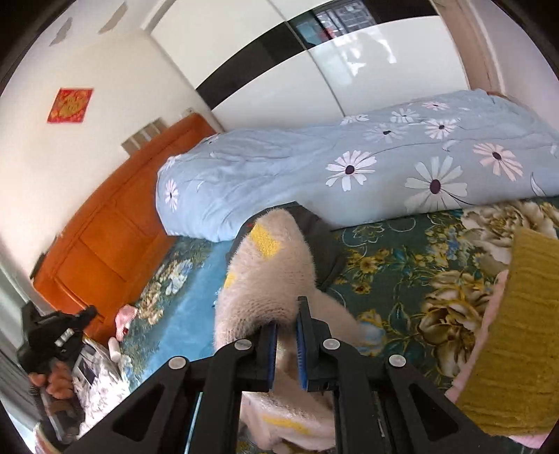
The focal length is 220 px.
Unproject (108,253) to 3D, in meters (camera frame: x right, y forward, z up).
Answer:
(-0.934, 0.873, -0.042)

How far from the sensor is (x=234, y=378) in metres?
0.06

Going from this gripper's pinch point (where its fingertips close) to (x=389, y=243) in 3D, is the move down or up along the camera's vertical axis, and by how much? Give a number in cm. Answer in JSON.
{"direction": "up", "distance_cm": 4.0}

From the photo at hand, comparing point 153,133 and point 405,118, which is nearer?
point 405,118

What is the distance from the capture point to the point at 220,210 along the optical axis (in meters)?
0.84

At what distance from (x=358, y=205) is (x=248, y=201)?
43.1 cm

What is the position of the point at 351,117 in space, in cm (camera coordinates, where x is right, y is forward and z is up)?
(35.5, 94.4, 66.9)

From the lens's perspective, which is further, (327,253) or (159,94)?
(159,94)

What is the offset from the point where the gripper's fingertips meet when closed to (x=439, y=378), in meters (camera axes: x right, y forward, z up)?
(0.227, 0.077, -0.157)

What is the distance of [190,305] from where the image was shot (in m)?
0.69

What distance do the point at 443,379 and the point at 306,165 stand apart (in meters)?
0.79

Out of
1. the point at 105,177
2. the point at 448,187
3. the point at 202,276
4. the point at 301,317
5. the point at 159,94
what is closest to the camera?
the point at 301,317

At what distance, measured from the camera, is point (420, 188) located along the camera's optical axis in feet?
1.34

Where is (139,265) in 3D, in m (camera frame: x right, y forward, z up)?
(-0.810, 1.016, -0.113)

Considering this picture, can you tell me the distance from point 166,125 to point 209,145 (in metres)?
0.56

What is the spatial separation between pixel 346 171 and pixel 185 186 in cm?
74.2

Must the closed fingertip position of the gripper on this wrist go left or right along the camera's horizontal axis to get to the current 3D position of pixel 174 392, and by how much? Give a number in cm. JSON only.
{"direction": "left", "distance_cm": 3.8}

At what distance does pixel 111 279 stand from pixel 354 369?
4.111 feet

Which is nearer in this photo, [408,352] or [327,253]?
[408,352]

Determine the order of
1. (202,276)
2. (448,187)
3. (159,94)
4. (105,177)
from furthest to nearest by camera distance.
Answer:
(159,94) → (105,177) → (202,276) → (448,187)

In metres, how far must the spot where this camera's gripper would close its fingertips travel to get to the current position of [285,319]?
0.03

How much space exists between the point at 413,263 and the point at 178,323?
2.373 ft

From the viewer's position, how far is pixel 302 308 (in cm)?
10.5

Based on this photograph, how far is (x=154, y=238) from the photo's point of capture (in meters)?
1.10

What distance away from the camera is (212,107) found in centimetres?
150.1

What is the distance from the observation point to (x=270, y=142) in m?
1.03

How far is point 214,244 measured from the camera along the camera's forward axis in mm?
889
